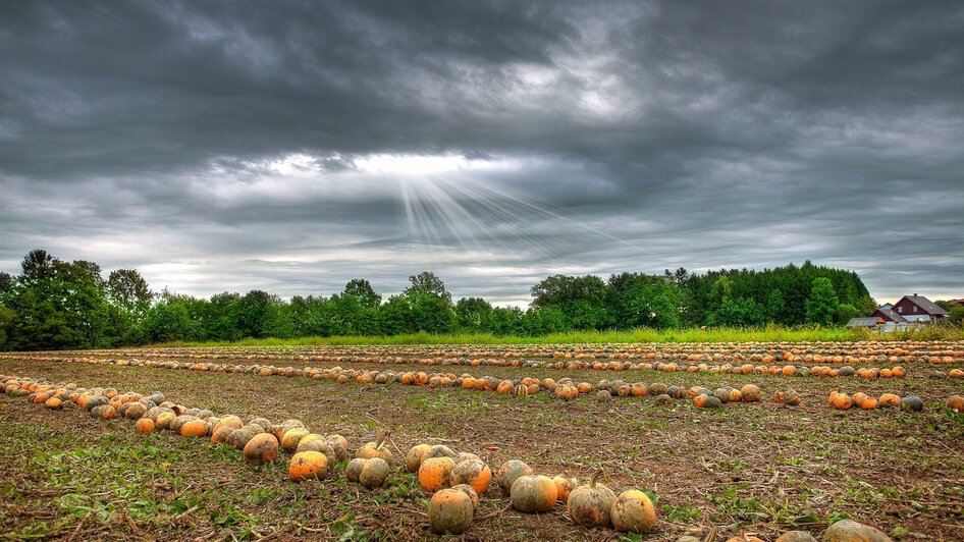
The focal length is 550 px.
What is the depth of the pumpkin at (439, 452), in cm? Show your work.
Endpoints: (423, 456), (456, 454)
True size ~ 30.0 cm
Apparent size = sqrt((456 - 423)**2 + (456 - 454)**2) = 33 px
Depth = focal length * true size / apparent size = 550 * 30.0 / 33 = 500.0 cm
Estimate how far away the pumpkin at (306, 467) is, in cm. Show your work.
Endpoints: (288, 465), (329, 466)
True size ~ 35.7 cm
Apparent size = sqrt((329 - 288)**2 + (466 - 465)**2) = 41 px
Depth = focal length * true size / apparent size = 550 * 35.7 / 41 = 478.9 cm
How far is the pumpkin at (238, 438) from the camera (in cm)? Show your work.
Endpoints: (248, 430), (235, 448)
True size ~ 23.5 cm
Apparent size = sqrt((248 - 235)**2 + (448 - 430)**2) = 22 px
Depth = focal length * true size / apparent size = 550 * 23.5 / 22 = 587.5 cm
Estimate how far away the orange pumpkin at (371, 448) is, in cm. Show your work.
Endpoints: (355, 453), (391, 453)
True size ~ 32.7 cm
Apparent size = 391 - 355 = 36 px
Depth = focal length * true size / apparent size = 550 * 32.7 / 36 = 499.6 cm
